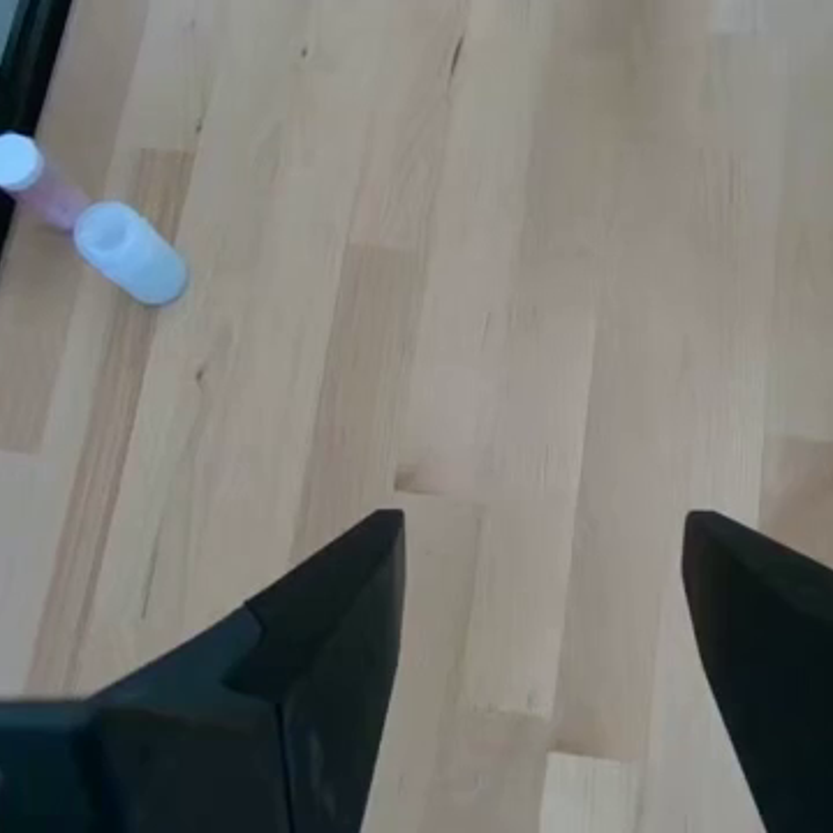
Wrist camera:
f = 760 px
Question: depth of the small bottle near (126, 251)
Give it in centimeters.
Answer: 35.4

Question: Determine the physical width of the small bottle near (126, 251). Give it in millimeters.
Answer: 31

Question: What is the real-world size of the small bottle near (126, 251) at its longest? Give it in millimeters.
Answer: 61

